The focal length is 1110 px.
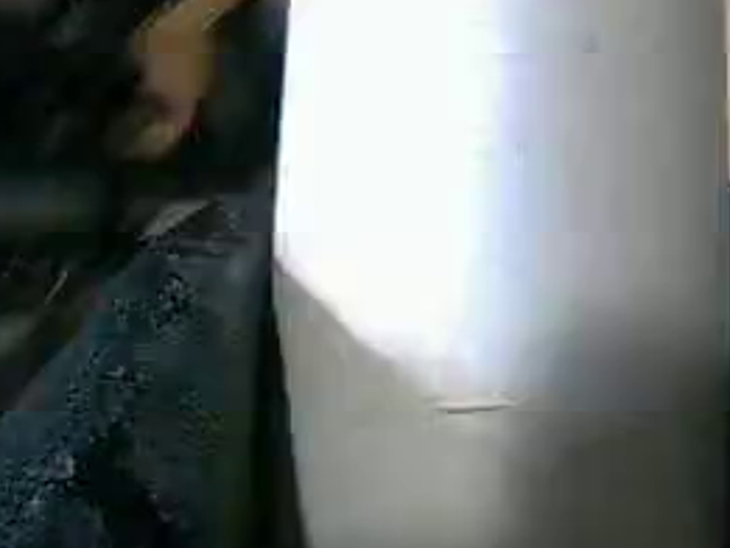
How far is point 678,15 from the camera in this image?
8.7cm

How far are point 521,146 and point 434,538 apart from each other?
2.9 centimetres

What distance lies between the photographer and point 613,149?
8.3cm

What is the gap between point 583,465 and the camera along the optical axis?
81 millimetres

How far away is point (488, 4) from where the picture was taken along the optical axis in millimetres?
84

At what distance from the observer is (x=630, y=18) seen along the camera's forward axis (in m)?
0.09

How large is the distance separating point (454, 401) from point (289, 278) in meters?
0.02

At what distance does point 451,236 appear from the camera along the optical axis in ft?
0.27

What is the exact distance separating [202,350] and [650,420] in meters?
0.03

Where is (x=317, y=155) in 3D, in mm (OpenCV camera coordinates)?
(-4, -10, 91)

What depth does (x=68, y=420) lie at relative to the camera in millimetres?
72

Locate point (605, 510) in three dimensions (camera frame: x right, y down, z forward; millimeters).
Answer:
(17, 17, 81)

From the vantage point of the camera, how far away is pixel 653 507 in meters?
0.08

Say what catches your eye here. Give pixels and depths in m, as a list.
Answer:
- tube (499, 34): 0.084 m
